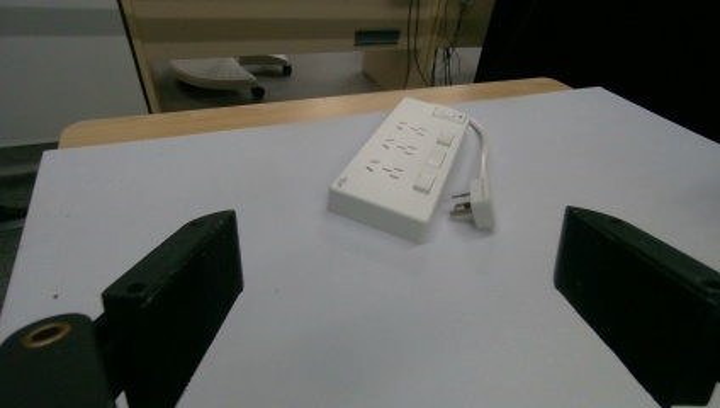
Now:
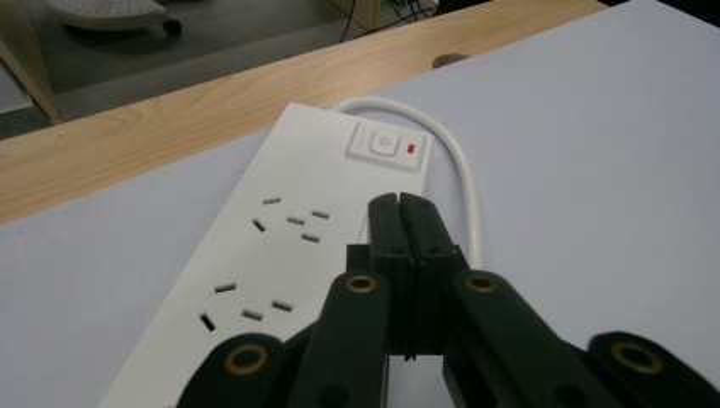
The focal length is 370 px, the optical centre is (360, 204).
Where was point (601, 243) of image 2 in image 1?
[546, 168]
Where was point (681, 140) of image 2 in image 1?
[598, 143]
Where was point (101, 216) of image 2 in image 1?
[322, 128]
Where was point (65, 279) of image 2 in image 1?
[314, 143]
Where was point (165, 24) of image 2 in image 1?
[253, 89]
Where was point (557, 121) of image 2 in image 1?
[533, 128]
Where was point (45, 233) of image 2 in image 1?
[301, 129]
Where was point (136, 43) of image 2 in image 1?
[229, 100]
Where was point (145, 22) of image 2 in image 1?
[239, 86]
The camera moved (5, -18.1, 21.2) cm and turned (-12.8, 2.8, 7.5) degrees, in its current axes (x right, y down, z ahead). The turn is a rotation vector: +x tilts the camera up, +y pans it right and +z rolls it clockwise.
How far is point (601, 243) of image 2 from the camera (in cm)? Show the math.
Same point in image 1: (546, 168)
Lens distortion: small
With the camera's turn undone = (546, 168) rotated by (12.8, -2.8, -7.5) degrees = (521, 59)
Shift in y = 59 - 243 = -184 px
Pixels from centre = 59 - 204 = -145 px
Depth = (focal length · move down - pixels from centre · move ahead) / shift = (370 · (-18.1) - (-145) · 21.2) / (-184) = (-6697 - (-3074)) / (-184) = -3623 / (-184) = 19.7 cm
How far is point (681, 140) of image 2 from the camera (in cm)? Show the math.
Same point in image 1: (598, 143)
Lens distortion: small
With the camera's turn undone = (598, 143) rotated by (12.8, -2.8, -7.5) degrees = (574, 25)
Shift in y = 25 - 140 = -115 px
Pixels from centre = 25 - 204 = -179 px
Depth = (focal length · move down - pixels from centre · move ahead) / shift = (370 · (-18.1) - (-179) · 21.2) / (-115) = (-6697 - (-3794.8)) / (-115) = -2902.2 / (-115) = 25.2 cm
